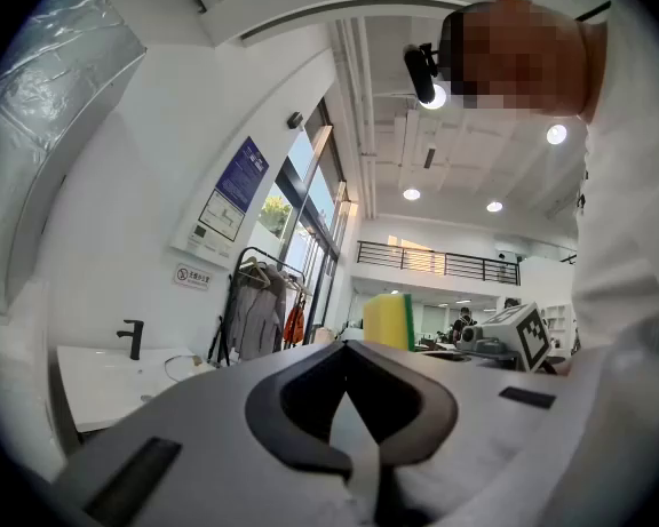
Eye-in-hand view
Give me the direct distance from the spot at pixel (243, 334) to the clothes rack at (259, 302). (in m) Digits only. 0.30
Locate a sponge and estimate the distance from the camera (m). (388, 319), 0.16 metres
